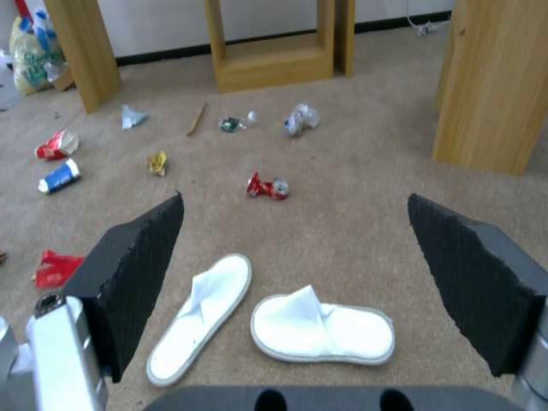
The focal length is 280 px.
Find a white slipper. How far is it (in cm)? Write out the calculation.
Position in the image: (220, 289)
Edges: (182, 306), (215, 332)
Span in pixels = sqrt((215 - 182)^2 + (332 - 306)^2) = 42 px
Physical span ≈ 9.0 cm
Distance = focal length * physical span / span in pixels = 280 * 9.0 / 42 = 60.0 cm
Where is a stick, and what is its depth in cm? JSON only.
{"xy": [198, 116], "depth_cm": 125.0}
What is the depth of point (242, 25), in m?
1.877
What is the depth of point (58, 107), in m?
1.539
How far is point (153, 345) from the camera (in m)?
0.568
